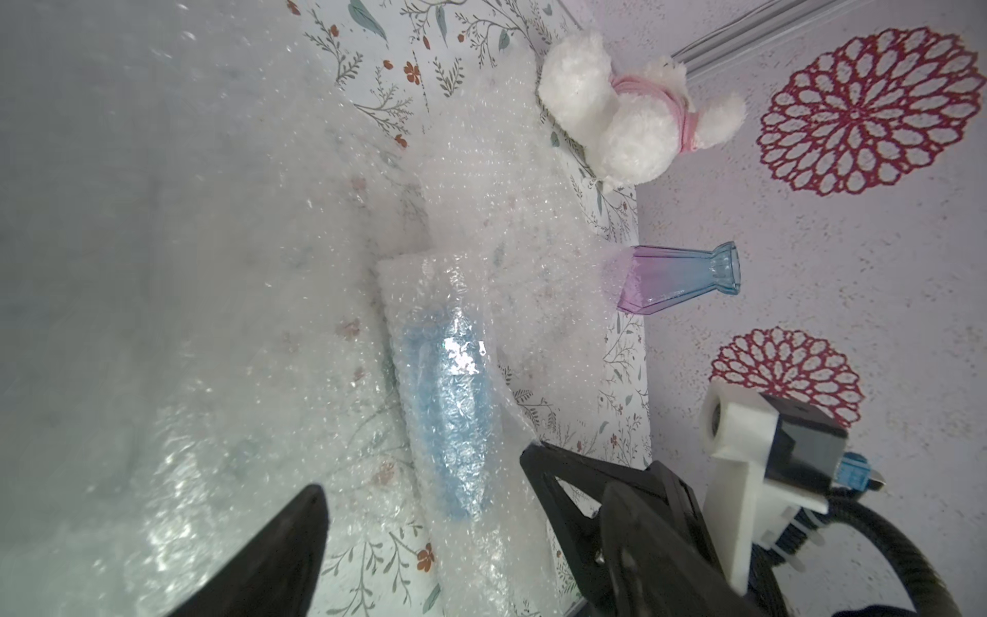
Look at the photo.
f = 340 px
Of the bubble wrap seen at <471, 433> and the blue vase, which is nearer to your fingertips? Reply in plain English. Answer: Closest is the bubble wrap.
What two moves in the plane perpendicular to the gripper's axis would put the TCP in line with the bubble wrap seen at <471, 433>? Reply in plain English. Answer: Shift 0.1 cm right and 7.9 cm down.
